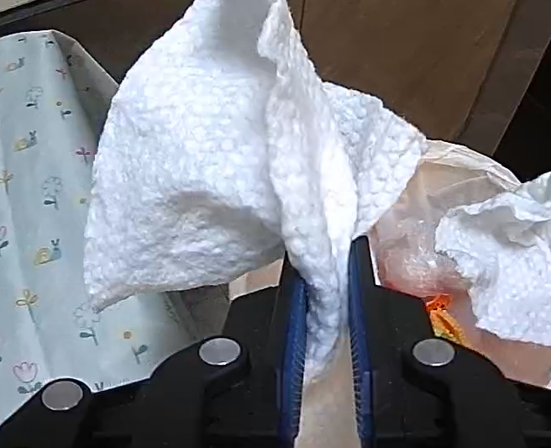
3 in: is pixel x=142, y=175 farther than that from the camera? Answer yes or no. yes
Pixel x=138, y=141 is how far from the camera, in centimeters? 12.8 cm
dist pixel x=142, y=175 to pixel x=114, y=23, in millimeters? 428 mm
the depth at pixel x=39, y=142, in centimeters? 35.0 cm
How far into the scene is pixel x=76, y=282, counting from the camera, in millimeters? 297 mm
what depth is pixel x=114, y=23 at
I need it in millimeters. 488 mm
